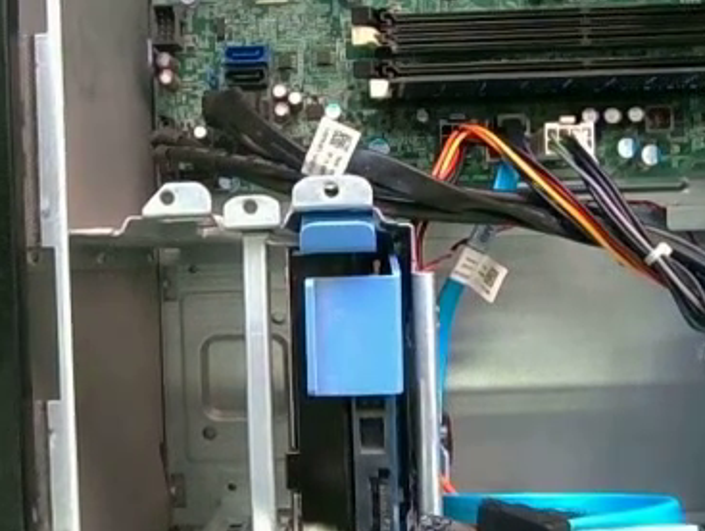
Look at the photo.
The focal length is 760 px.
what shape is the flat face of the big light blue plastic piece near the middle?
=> Roughly rectangular, taller than wide
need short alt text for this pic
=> Open computer case with cables and drive bay
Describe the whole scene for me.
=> It's the inside of an open computer case, with a green circuit board along the top and bare metal panels below. Black, multicoloured and bright blue cables run across it, some with white printed tags. A dark assembly with blue plastic parts sits upright in a metal bay near the middle.
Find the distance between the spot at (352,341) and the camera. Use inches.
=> 6.6
